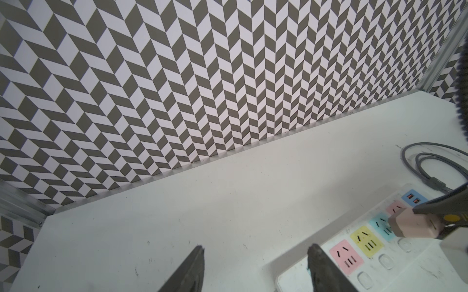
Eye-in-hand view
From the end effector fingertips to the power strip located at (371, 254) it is 10.0 inches.
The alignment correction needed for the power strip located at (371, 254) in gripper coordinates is 7.3 inches right and 5.8 inches down.
